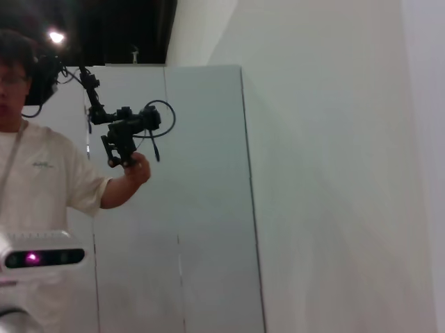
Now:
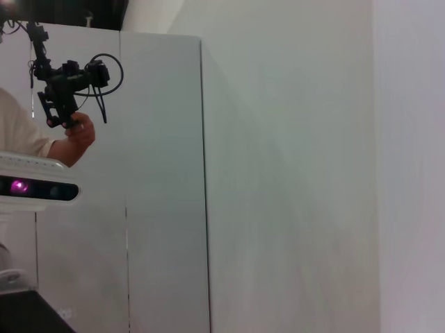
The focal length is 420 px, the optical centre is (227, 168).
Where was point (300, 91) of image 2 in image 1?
[340, 115]
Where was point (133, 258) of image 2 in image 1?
[187, 284]
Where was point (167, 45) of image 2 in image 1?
[208, 76]
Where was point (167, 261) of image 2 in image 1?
[220, 285]
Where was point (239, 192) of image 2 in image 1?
[286, 216]
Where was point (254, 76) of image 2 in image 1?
[295, 101]
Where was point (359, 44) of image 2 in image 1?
[397, 68]
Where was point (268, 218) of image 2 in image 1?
[316, 242]
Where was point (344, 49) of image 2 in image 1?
[382, 73]
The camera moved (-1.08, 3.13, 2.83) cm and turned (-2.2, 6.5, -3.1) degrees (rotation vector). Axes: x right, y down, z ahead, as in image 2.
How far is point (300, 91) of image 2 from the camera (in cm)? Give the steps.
Same point in image 1: (340, 115)
Lens distortion: small
With the camera's turn undone = (340, 115) rotated by (2.2, -6.5, 3.1) degrees = (294, 105)
Disparity in y = 105 − 91 = 14 px
Pixels from centre = 105 − 168 = -63 px
Depth = (focal length × move down − pixels from centre × move ahead) ÷ disparity = (420 × 3.13 − (-63) × 2.83) ÷ 14 = (1314.6 − (-178.29)) ÷ 14 = 1492.89 ÷ 14 = 106.6 cm
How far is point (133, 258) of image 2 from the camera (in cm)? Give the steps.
Same point in image 1: (187, 284)
Lens distortion: small
With the camera's turn undone = (187, 284) rotated by (2.2, -6.5, 3.1) degrees = (133, 265)
Disparity in y = 265 − 258 = 7 px, too small to triangulate
Depth by eye ≈ 152.9 cm
